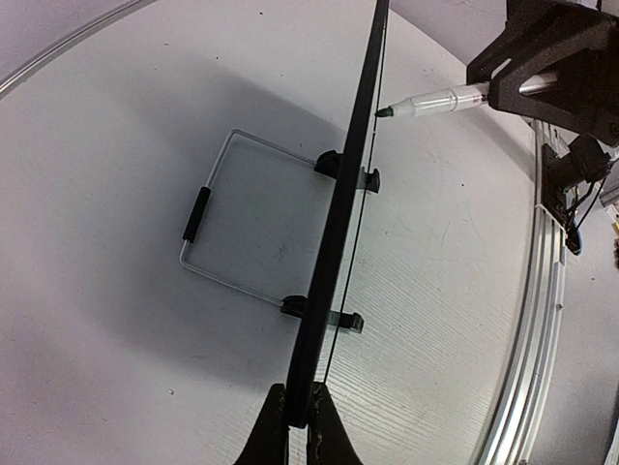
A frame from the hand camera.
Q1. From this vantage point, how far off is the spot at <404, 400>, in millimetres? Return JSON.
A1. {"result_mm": 286}

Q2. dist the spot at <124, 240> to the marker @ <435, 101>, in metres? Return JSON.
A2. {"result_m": 0.264}

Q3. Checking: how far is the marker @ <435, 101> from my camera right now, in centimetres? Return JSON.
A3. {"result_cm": 11.5}

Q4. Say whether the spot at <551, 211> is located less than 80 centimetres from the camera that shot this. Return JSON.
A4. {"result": true}

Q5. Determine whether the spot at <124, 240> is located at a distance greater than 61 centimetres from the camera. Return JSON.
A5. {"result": false}

